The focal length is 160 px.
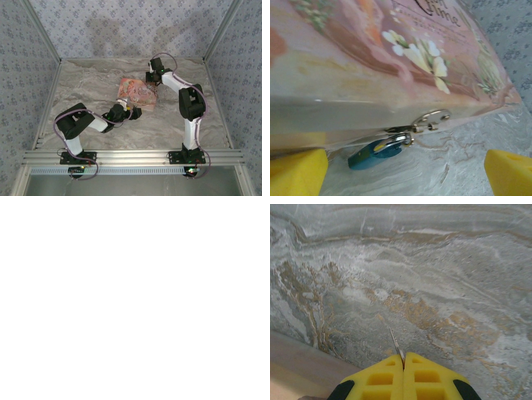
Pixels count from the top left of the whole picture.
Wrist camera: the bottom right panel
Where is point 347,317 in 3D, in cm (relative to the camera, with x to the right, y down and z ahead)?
(-6.3, 1.8, 18.5)

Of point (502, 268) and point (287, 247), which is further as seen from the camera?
point (287, 247)

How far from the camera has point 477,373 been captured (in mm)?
155

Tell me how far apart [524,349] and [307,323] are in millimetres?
236

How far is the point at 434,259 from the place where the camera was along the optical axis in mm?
183

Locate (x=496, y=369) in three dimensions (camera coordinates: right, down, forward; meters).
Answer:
(0.092, 0.065, 0.154)

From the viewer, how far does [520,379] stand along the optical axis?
5.88 inches

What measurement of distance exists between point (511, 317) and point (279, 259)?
0.291 m

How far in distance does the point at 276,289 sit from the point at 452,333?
0.225 meters

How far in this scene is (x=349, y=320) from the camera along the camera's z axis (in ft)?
0.604

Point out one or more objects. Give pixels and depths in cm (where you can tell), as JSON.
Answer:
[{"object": "pink box", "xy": [294, 367], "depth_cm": 14.2}, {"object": "key", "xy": [396, 344]}]

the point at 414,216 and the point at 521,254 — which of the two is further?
the point at 414,216

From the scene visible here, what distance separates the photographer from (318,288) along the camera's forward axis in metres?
0.198

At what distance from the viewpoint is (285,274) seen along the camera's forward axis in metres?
0.208

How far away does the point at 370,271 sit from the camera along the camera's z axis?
19.2cm

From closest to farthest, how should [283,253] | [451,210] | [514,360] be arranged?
[514,360]
[451,210]
[283,253]

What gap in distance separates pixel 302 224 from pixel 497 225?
251 millimetres

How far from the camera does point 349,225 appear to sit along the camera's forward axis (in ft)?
0.684
